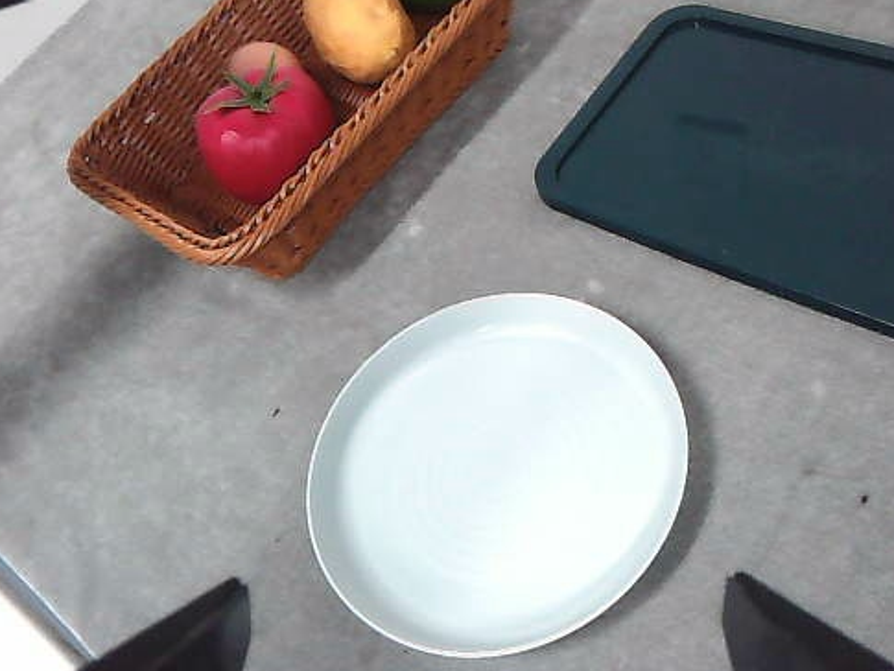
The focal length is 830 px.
**Question:** In this wrist-cam shot, is the tomato seen at x=262, y=122 on the left or the right side of the fingers?
**Answer:** Left, that's it.

**Question:** Is the separation between the grey plate seen at x=502, y=470 and the tool tip below 20 cm? (yes/no)
**Answer:** no

**Question:** How far does the TCP still need to travel forward to reach the level of the tomato seen at x=262, y=122? Roughly is fine.
**Answer:** Close to 40 cm.

**Question:** Vertical misalignment, gripper frame, to the tomato seen at x=262, y=122: how much and which way? Roughly is fine.
**Answer:** 5 cm up in the tool frame.

